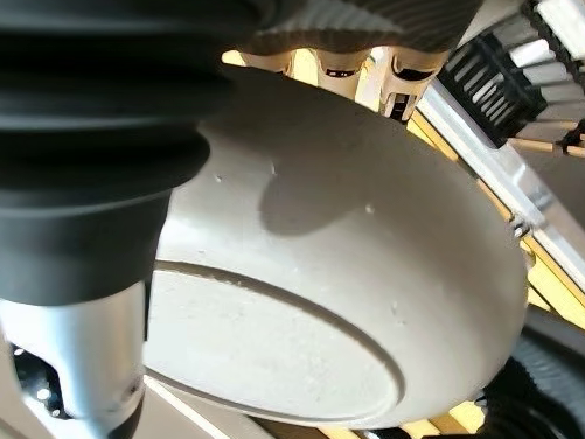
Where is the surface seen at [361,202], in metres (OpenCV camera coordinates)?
(0.016, -0.004, 0.084)

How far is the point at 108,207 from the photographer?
0.052 m

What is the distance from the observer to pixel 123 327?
0.212ft

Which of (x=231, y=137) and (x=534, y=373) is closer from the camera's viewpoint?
(x=231, y=137)

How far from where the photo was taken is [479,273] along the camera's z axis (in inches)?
3.79

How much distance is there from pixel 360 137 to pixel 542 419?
199 millimetres

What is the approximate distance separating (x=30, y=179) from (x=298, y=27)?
0.063m

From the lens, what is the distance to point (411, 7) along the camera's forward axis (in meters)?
0.079

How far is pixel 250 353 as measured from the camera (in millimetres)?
125

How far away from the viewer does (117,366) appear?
6.7cm

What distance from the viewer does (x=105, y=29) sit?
1.74 inches

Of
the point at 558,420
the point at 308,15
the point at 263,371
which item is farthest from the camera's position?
the point at 558,420

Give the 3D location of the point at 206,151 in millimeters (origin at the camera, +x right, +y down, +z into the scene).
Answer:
(-15, -12, 65)

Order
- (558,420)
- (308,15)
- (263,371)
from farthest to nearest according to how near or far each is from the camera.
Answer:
1. (558,420)
2. (263,371)
3. (308,15)

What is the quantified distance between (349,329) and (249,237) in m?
0.036

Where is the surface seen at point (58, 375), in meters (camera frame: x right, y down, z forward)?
(-0.041, 0.028, 0.063)

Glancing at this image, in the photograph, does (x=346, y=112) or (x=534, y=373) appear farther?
(x=534, y=373)

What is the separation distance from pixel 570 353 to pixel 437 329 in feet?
0.451

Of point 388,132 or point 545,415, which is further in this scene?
point 545,415

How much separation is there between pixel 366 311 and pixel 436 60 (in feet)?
0.230

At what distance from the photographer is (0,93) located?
42 millimetres

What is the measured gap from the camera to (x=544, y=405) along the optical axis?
19.0cm

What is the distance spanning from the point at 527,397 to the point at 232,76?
0.218 metres
